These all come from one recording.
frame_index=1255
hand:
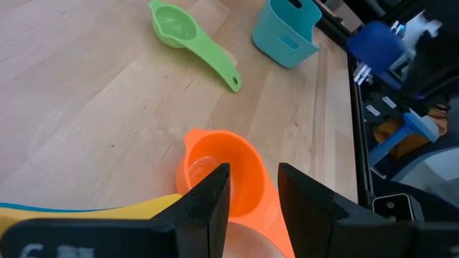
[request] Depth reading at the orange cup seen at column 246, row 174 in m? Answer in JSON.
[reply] {"value_m": 0.206}
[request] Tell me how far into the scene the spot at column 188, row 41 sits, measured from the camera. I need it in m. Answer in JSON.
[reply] {"value_m": 0.254}
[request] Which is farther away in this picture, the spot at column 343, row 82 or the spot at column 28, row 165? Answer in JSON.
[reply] {"value": "spot at column 343, row 82"}
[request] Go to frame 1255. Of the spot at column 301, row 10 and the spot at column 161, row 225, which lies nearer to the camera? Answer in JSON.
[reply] {"value": "spot at column 161, row 225"}
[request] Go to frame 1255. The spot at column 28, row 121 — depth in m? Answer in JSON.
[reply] {"value_m": 0.159}
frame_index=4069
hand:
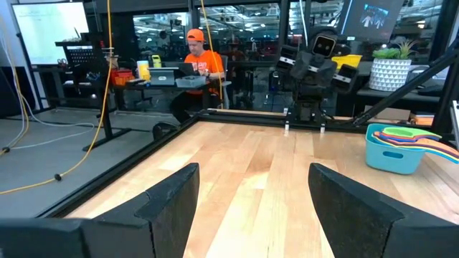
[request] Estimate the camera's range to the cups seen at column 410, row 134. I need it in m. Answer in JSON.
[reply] {"value_m": 0.485}
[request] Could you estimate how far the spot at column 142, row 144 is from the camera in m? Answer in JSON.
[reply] {"value_m": 2.910}
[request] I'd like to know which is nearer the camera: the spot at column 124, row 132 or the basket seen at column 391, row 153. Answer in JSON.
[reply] {"value": "basket seen at column 391, row 153"}
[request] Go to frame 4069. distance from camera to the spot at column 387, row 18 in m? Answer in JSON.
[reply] {"value_m": 1.127}
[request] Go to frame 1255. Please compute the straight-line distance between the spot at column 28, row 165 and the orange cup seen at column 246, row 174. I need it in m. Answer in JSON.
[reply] {"value_m": 0.156}
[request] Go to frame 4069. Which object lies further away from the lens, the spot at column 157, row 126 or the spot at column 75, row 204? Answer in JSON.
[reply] {"value": "spot at column 157, row 126"}
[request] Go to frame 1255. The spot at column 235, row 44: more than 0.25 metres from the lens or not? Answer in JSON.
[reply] {"value": true}
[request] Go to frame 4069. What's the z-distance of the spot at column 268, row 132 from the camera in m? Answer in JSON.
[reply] {"value_m": 0.730}
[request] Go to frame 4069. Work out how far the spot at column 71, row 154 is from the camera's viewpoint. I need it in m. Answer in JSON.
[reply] {"value_m": 2.687}
